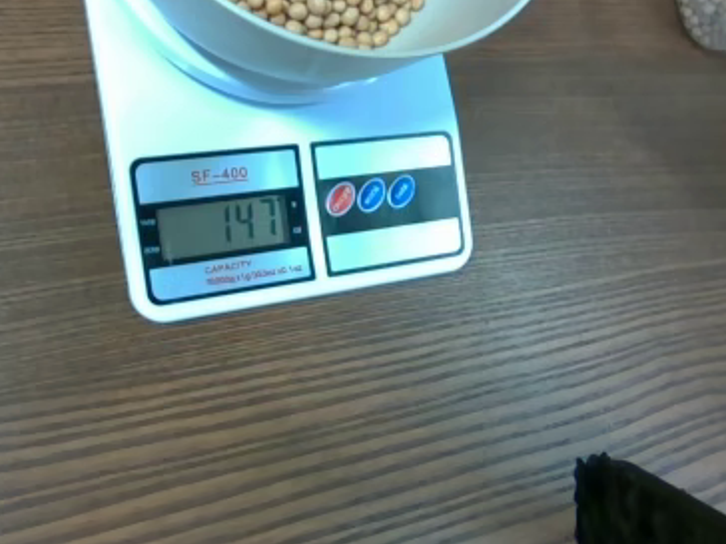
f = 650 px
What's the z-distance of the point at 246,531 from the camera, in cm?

25.6 cm

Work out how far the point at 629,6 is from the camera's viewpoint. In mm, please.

380 mm

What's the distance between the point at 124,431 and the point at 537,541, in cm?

19.7 cm

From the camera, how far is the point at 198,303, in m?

0.244 m

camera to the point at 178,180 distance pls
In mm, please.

240 mm

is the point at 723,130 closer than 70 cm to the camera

Yes

